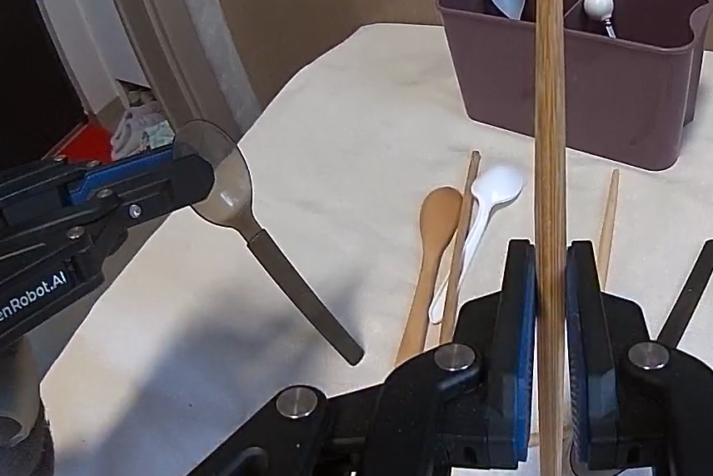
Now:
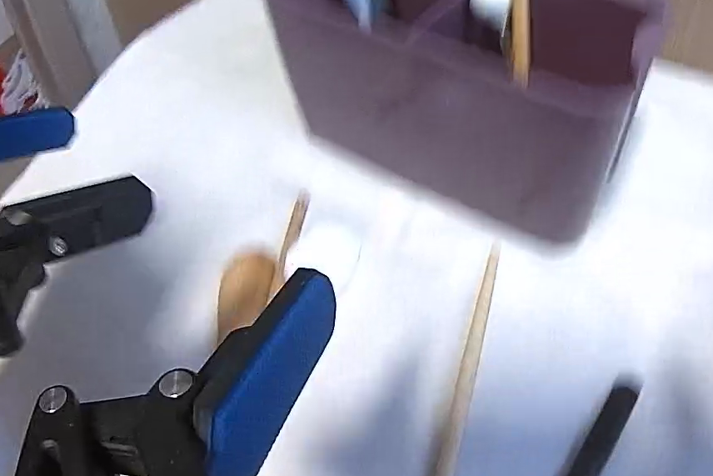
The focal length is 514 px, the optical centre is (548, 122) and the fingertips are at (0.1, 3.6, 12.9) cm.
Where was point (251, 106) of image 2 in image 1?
[419, 103]
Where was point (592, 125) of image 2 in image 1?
[681, 59]
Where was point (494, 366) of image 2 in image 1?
[623, 238]
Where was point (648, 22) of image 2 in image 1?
[704, 3]
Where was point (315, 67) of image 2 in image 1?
[484, 59]
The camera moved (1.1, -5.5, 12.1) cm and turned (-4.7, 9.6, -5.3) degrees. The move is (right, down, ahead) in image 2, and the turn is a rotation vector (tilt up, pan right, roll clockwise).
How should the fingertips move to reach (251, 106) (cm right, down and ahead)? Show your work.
Match in image 1: (419, 103)
Lens distortion: too large to triangulate
Estimated depth ≈ 29.5 cm
Right of the camera ≈ -19.3 cm
Down from the camera ≈ -1.1 cm
Offset = (right, down, depth) − fingertips = (-19.3, -1.1, 29.5) − (0.1, 3.6, 12.9) = (-19.4, -4.7, 16.6) cm
Between the fingers? no
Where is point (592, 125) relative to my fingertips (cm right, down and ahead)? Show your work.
Match in image 1: (681, 59)
Lens distortion: small
Without the rotation = (681, 59) rotated by (4.7, -9.6, 5.3) degrees = (600, 27)
Shift in y = 27 − 125 = -98 px
Pixels from centre = 27 − 122 = -95 px
Depth = (focal length × move down − pixels from centre × move ahead) ÷ shift = (514 × (-5.5) − (-95) × 12.1) ÷ (-98) = (-2827 − (-1149.5)) ÷ (-98) = -1677.5 ÷ (-98) = 17.1 cm
Right of the camera = (x − centre x) × depth ÷ focal length = (592 − 548) × 17.1 ÷ 514 = 1.5 cm
Down from the camera = (y − centre y) × depth ÷ focal length = (125 − 122) × 17.1 ÷ 514 = 0.1 cm
Offset = (right, down, depth) − fingertips = (1.5, 0.1, 17.1) − (0.1, 3.6, 12.9) = (1.4, -3.5, 4.2) cm
Between the fingers? no
